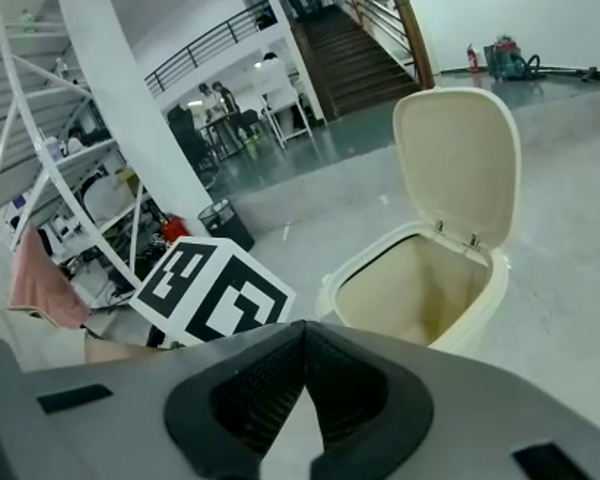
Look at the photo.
> Does the point at x=475, y=171 lie beyond 0.6 m of the camera? Answer yes or no.
no
> Would you say the bin located at x=424, y=288 sits under 0.2 m away from the camera? Answer yes or no.
no
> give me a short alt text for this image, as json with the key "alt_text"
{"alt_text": "gripper view of an open cream bin and a black-and-white patterned box in a large indoor workspace"}
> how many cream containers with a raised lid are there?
there's one cream container with a raised lid.
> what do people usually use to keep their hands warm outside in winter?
gloves or mittens
> Is the point at x=337, y=32 nearer the camera than the point at x=412, y=31 is? Answer yes or no.
no
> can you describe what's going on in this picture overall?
it's a wide-angle view from a gripper in a large indoor space with a grey floor, with white shelving on the left and stairs at the back. a cream container with its lid up stands in front, near a white box with black square patterns. a few people are around a table in the background.
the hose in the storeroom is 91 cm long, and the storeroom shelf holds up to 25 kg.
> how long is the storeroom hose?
91 cm
